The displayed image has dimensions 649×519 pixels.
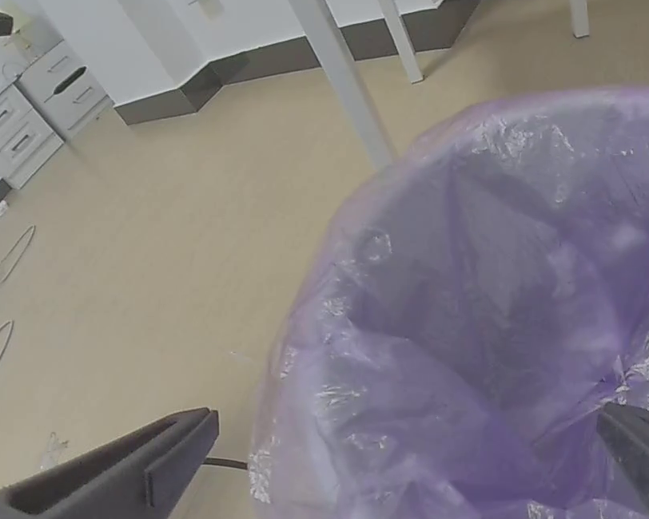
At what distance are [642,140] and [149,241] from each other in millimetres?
861

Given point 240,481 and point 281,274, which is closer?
point 240,481

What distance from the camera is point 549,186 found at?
0.602 ft

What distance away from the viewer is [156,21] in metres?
1.078

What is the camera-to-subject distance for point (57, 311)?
0.870 m

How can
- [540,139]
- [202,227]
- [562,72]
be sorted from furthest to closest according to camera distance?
[202,227] > [562,72] > [540,139]

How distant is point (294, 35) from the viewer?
0.970m

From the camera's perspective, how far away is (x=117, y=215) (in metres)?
1.026

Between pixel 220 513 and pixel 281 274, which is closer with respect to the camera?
pixel 220 513

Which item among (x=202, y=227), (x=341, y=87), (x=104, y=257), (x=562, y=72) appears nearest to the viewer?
(x=341, y=87)

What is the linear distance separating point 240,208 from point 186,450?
67.8cm

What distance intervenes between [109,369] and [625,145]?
0.732m

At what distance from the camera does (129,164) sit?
123.1cm

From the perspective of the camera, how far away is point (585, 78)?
20.38 inches

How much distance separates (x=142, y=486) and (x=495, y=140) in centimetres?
19.4

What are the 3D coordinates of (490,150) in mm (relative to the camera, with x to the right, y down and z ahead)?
(81, -53, 189)

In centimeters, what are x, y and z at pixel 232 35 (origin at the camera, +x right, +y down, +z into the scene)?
(-27.7, -61.7, 107.0)

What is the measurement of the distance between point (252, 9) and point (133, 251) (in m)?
0.662

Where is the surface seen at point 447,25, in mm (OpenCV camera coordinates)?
(241, -482, 743)

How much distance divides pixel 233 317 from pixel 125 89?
117.8 centimetres

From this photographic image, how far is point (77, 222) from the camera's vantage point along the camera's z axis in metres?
1.153

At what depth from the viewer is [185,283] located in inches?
26.90
